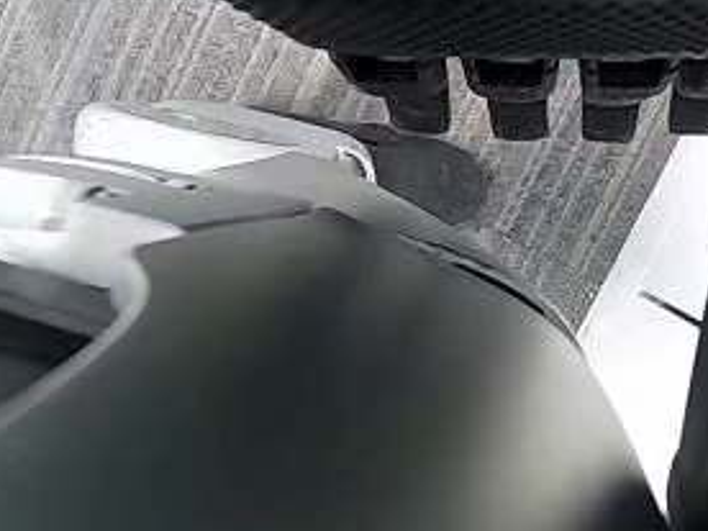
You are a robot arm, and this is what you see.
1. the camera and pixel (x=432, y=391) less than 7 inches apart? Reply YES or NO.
YES
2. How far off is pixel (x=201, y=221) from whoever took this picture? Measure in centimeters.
13.8
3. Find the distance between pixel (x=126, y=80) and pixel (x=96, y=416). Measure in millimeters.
582
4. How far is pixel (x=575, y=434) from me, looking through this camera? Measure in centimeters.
7.6
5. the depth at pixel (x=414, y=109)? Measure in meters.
0.126
